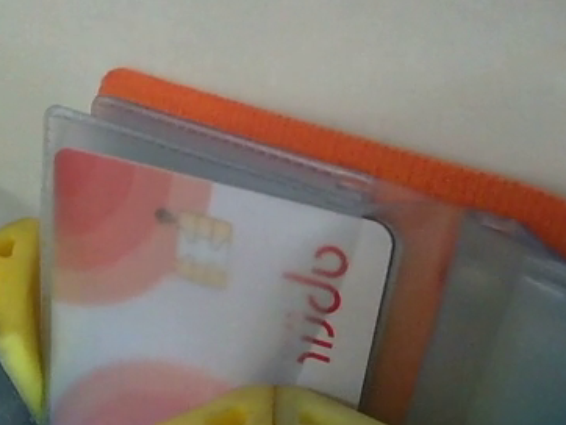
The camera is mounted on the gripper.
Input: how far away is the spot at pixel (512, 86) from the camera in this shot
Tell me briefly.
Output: From the lens, the spot at pixel (512, 86) is about 2.9 inches away.
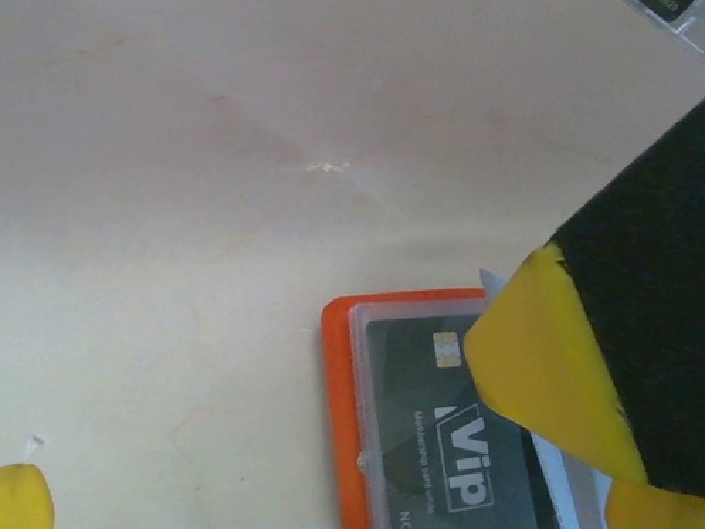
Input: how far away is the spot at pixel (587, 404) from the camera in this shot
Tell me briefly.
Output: From the lens, the spot at pixel (587, 404) is about 3.1 inches away.
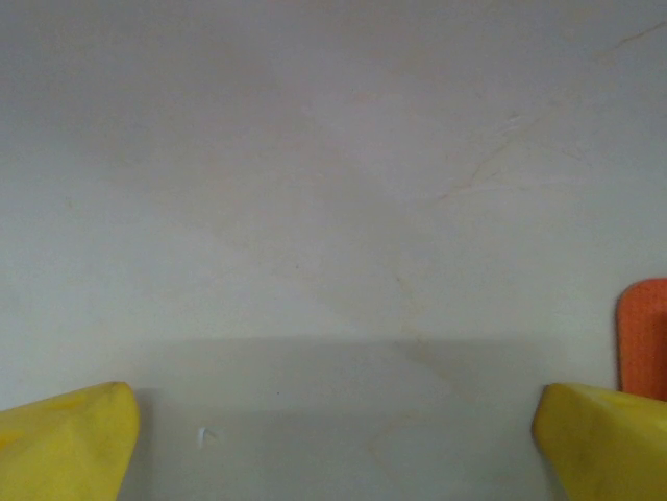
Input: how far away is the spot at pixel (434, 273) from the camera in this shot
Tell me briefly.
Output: From the lens, the spot at pixel (434, 273) is about 3.5 inches away.
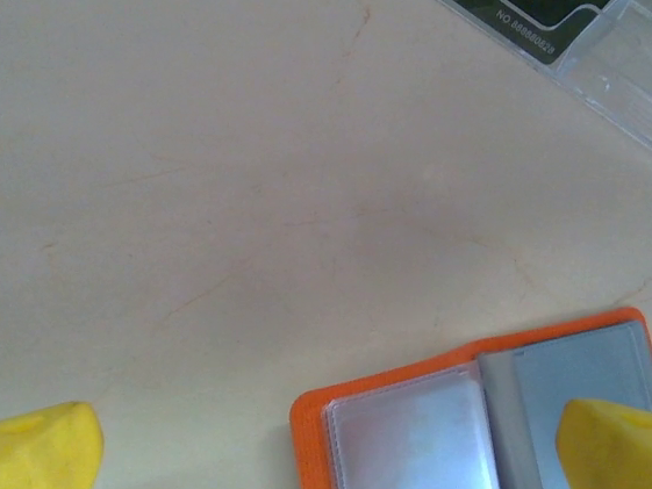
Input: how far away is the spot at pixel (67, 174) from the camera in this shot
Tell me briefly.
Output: From the lens, the spot at pixel (67, 174) is about 6.0 inches away.
